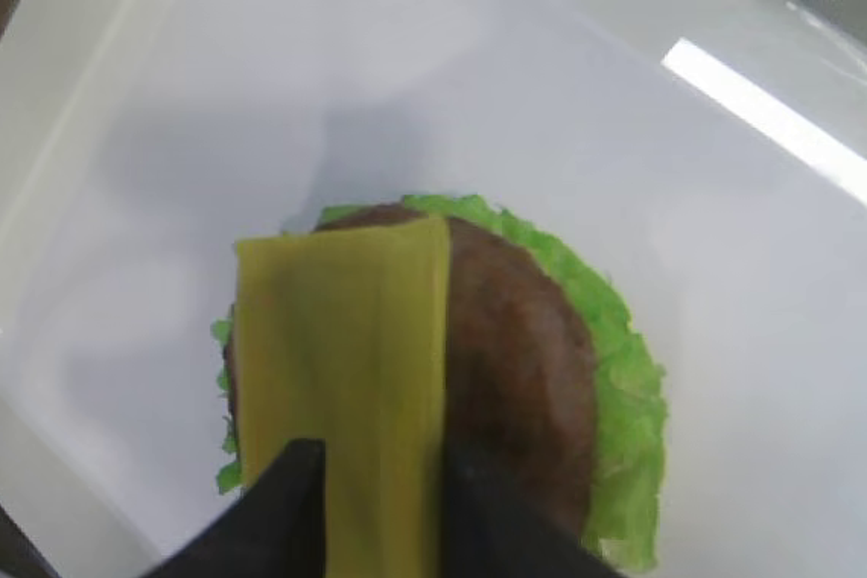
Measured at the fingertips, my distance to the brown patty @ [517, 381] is 4.4 cm.
